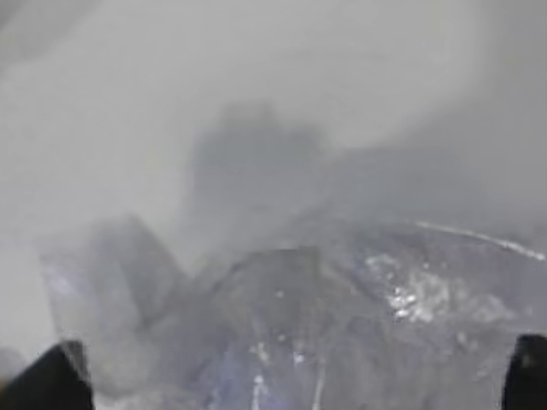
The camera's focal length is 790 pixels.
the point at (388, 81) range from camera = 5.6 inches
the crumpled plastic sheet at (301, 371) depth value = 5.0 inches
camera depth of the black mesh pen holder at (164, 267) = black mesh pen holder not visible
